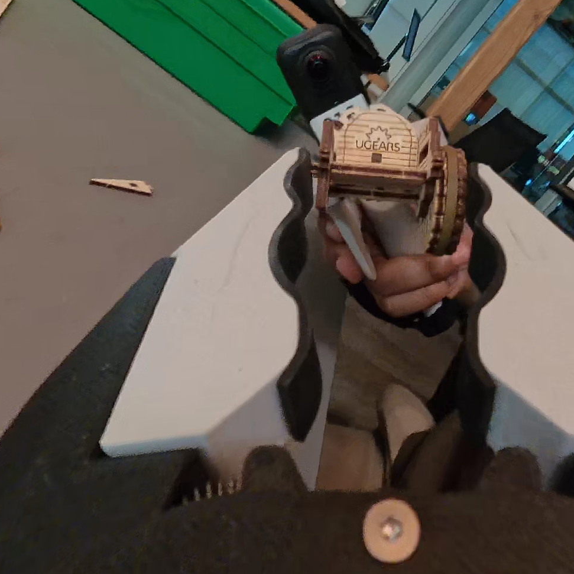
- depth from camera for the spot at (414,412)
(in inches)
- That's 15.7 in.
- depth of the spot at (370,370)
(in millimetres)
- Looks like 1785 mm.
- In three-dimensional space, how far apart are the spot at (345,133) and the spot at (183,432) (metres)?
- Roughly 0.104 m.
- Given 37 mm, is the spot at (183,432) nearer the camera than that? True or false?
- false
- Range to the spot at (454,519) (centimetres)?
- 5.3 cm from the camera.
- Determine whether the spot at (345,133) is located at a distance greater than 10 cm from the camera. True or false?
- true
